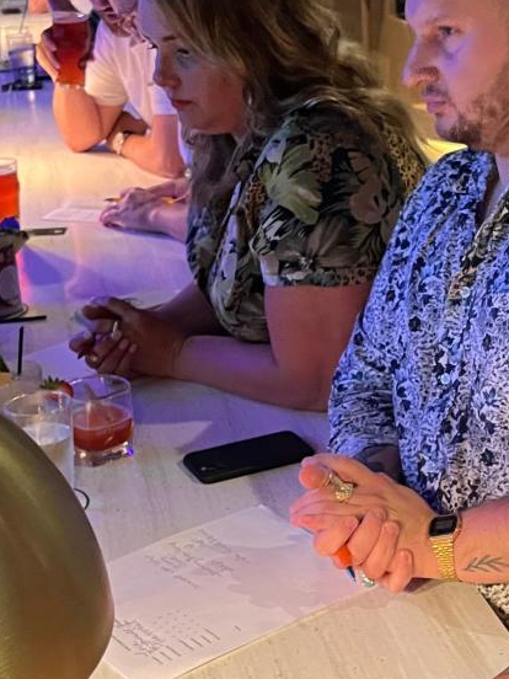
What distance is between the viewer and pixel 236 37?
2.20m

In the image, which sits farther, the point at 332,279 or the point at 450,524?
the point at 332,279

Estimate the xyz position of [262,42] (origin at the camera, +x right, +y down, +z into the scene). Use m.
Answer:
(0.01, -0.52, 2.21)

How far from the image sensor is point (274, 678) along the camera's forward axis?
1360mm

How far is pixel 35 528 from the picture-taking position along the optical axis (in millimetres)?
567

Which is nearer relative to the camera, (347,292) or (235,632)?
(235,632)

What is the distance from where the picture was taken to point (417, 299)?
1.71 m

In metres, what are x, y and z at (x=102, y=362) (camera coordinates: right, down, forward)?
(-0.25, 0.04, 2.16)

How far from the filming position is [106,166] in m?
3.57

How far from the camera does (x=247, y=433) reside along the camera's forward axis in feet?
6.50

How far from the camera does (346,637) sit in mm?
1424

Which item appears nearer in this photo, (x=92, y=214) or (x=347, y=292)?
(x=347, y=292)

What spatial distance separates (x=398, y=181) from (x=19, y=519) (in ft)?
5.44

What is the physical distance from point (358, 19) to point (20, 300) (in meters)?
5.89

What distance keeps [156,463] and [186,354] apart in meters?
0.34

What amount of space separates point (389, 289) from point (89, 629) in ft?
4.11

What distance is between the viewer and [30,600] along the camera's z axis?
55 centimetres

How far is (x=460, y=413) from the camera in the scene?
5.33 feet

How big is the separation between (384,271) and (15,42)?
12.7 ft

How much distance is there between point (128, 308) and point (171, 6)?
53cm

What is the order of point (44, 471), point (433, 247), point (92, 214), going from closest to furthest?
1. point (44, 471)
2. point (433, 247)
3. point (92, 214)

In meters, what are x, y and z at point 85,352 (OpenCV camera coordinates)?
(-0.28, 0.02, 2.17)

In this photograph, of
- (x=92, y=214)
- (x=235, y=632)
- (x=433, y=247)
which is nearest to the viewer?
(x=235, y=632)
